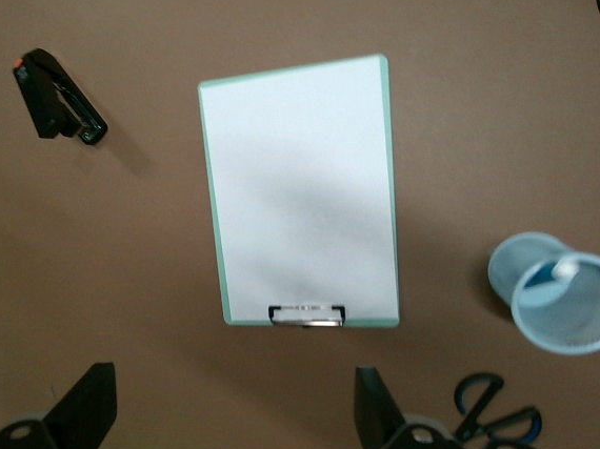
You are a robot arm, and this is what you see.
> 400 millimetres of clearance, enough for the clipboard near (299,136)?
yes
